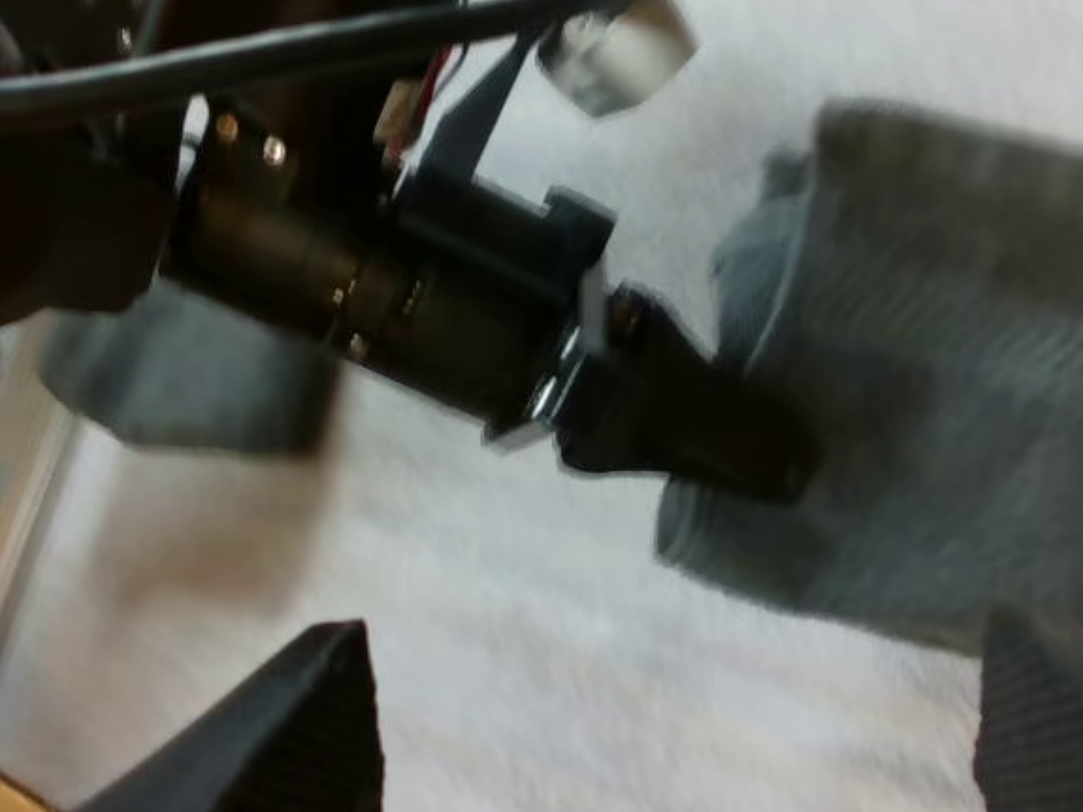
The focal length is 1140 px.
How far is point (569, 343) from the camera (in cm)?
30.4
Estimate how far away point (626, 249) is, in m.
0.53
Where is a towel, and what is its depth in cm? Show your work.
Position in the image: (978, 454)
Opposite edges: (890, 636), (1001, 128)
Span in pixels = √((1001 − 890)² + (636 − 128)²) = 520 px
Real span ≈ 18.5 cm
Depth = focal length × real span ÷ span in pixels = 1140 × 18.5 ÷ 520 = 40.6 cm
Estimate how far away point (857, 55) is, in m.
0.49
